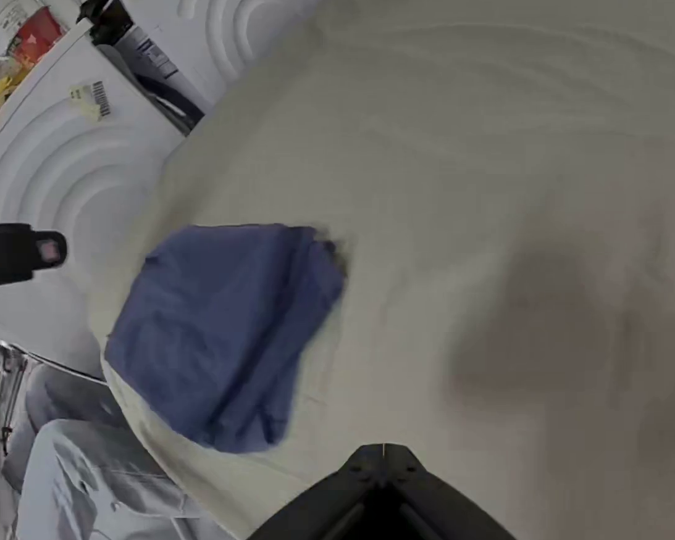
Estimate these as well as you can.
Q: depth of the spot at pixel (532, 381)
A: The depth is 160 millimeters.
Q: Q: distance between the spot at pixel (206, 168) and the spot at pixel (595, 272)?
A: Straight line: 483 millimeters.
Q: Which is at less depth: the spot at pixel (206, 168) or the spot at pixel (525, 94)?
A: The spot at pixel (525, 94).
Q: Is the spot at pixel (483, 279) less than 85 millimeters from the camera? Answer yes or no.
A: No.
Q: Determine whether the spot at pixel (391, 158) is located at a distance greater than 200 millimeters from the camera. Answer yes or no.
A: Yes.
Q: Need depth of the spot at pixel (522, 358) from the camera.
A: Approximately 168 millimeters.
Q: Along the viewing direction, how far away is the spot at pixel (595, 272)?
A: About 166 millimeters from the camera.
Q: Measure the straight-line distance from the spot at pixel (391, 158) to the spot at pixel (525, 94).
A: Around 135 millimeters.
